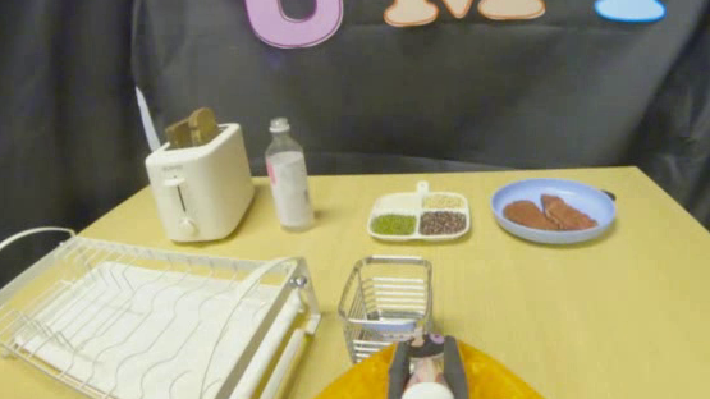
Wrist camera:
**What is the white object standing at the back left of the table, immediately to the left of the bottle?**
It is a toaster.

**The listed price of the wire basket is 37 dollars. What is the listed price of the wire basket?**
The listed price of the wire basket is 37 dollars.

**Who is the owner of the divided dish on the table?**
The photo cannot indicate that.

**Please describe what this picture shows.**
The picture shows a yellow table in front of a black curtain, holding a white toaster with brown slices, a bottle, a divided dish, a blue dish with brown pieces, a wire basket and a dish rack.

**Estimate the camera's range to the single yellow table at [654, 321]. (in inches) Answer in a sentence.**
In this image, the depth of the single yellow table at [654, 321] is roughly 13.8 in.

